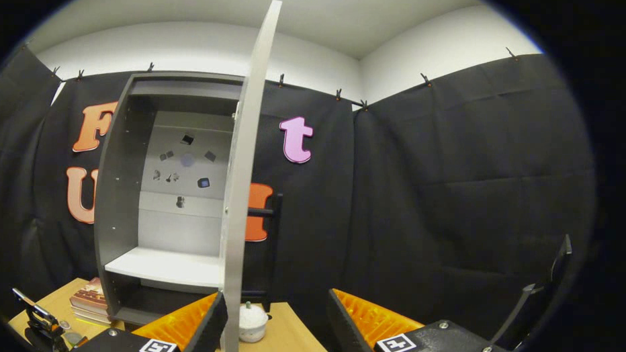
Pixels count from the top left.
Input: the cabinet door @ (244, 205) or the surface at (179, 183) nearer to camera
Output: The cabinet door @ (244, 205), it seems.
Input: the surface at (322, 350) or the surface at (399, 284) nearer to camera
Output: The surface at (322, 350), it seems.
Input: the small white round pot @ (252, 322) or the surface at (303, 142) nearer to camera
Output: The small white round pot @ (252, 322), it seems.
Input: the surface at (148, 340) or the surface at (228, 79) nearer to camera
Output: The surface at (148, 340), it seems.
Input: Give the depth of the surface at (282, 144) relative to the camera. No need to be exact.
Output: I'd estimate 110 cm.
